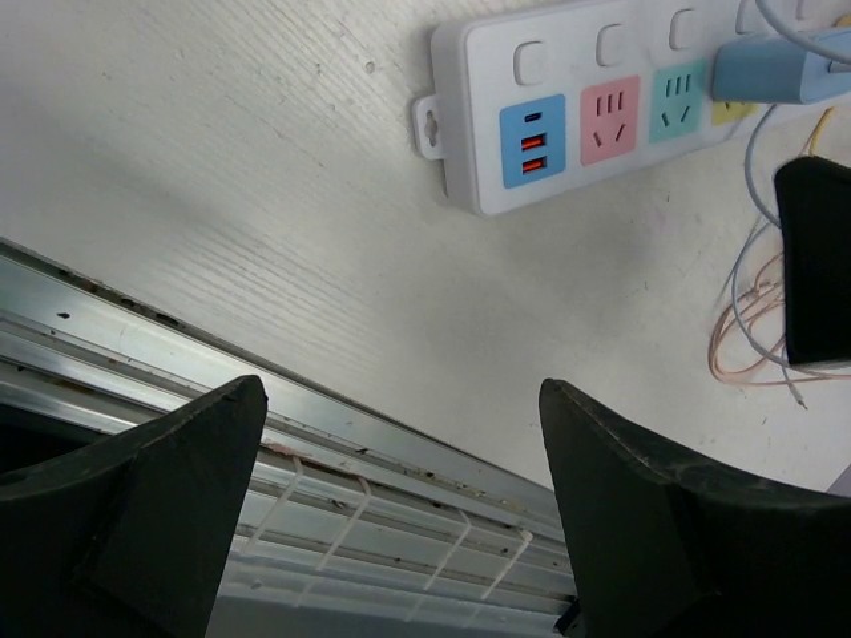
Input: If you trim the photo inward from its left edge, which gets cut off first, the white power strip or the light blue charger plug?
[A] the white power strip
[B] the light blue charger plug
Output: [A] the white power strip
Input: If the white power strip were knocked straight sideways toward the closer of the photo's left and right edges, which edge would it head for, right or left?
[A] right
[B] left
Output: [A] right
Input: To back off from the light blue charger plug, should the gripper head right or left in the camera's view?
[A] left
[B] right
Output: [A] left
